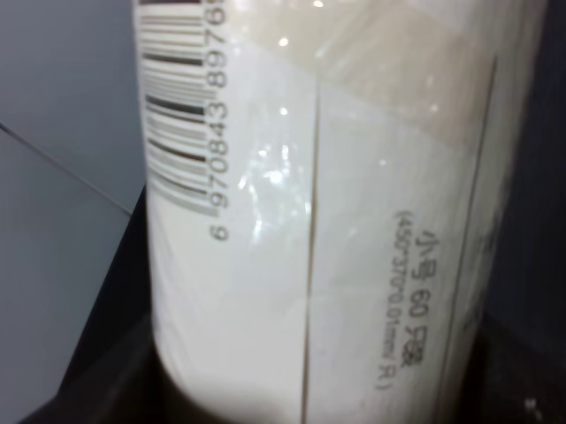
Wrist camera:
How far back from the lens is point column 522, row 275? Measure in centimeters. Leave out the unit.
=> 36.8
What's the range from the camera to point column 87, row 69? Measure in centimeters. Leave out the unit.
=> 56.5
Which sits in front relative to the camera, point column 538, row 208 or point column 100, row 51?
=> point column 538, row 208
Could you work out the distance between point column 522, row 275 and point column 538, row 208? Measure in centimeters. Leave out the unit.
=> 5.1
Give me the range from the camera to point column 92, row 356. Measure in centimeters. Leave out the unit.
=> 53.0
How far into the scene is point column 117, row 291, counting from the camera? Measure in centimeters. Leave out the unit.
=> 56.1
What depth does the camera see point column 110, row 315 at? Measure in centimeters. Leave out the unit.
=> 54.7
